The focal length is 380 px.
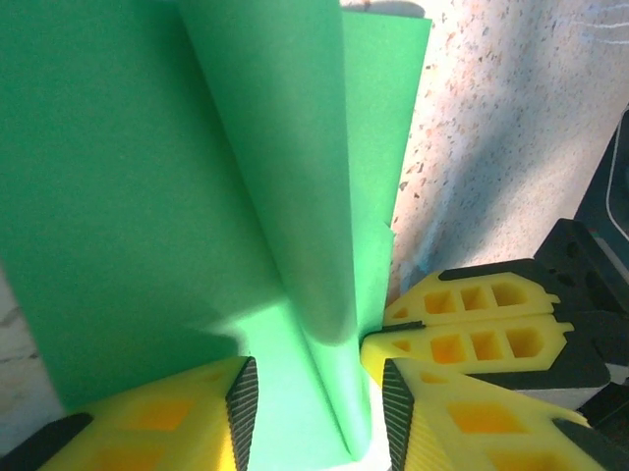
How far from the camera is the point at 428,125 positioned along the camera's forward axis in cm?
11.5

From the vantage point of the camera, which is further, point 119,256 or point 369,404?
point 369,404

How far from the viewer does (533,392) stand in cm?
10.7

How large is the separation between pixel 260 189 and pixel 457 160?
0.100 metres

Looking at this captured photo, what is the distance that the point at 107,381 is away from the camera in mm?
68

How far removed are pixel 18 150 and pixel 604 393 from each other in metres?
0.157

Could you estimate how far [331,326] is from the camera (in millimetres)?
95

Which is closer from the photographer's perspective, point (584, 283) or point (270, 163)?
point (270, 163)

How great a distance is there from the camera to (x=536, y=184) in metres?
0.257

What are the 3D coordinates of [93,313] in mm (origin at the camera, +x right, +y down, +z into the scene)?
(-35, 13, 61)

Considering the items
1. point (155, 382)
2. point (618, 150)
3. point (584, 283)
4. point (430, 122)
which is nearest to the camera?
point (155, 382)

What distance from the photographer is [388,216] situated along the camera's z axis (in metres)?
0.116

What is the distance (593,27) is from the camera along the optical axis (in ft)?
0.670

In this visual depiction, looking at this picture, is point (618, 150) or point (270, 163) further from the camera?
point (618, 150)

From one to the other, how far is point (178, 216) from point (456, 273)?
114 mm

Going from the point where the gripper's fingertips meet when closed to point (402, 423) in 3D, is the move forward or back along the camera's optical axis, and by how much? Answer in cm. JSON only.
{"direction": "back", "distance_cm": 1.8}

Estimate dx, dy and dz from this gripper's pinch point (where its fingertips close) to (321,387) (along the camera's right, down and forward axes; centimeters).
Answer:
(0.1, 1.8, 3.7)

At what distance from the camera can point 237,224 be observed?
0.075 meters

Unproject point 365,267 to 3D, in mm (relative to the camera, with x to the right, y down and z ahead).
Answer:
(15, 10, 116)

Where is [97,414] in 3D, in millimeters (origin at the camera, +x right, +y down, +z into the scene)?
(-36, 30, 62)

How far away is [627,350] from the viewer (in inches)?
4.32

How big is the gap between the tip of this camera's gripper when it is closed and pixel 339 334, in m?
0.011

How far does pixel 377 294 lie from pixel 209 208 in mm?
75

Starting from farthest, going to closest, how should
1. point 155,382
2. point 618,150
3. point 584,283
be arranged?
1. point 618,150
2. point 584,283
3. point 155,382

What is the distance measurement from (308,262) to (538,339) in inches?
3.43

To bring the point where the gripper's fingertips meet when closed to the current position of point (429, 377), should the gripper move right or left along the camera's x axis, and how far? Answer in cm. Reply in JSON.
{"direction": "right", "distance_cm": 2.2}

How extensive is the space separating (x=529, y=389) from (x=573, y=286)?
0.052 m
